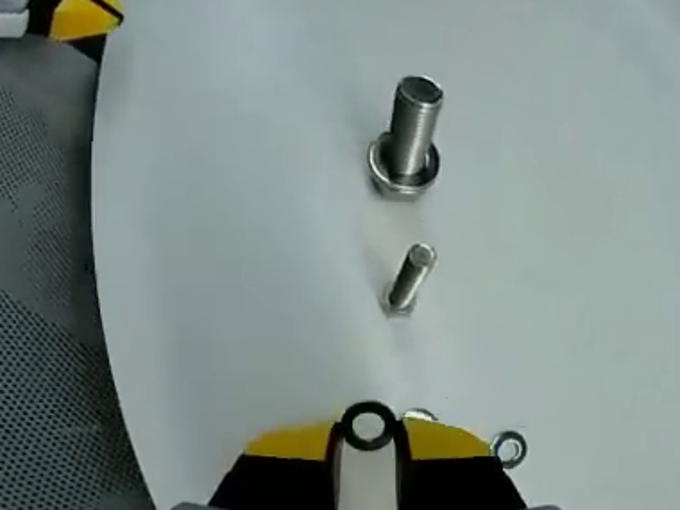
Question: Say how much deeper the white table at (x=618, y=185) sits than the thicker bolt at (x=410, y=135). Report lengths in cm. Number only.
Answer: 4.9

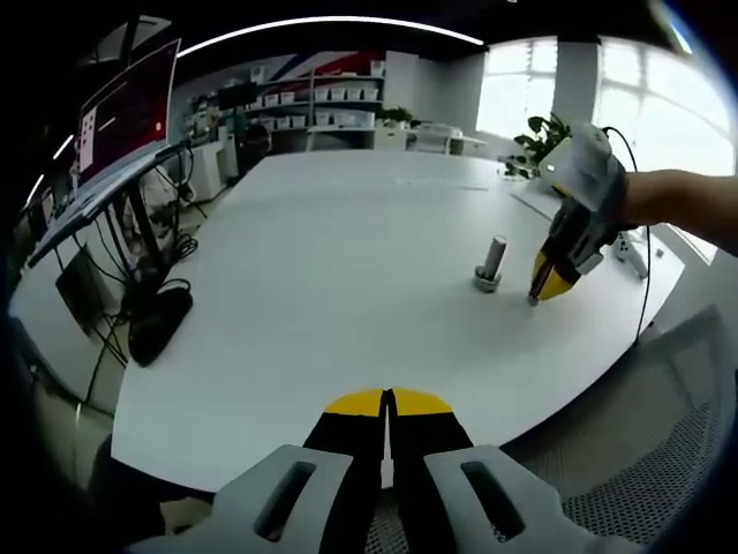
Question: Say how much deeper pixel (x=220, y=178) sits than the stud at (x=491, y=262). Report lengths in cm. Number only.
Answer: 256.9

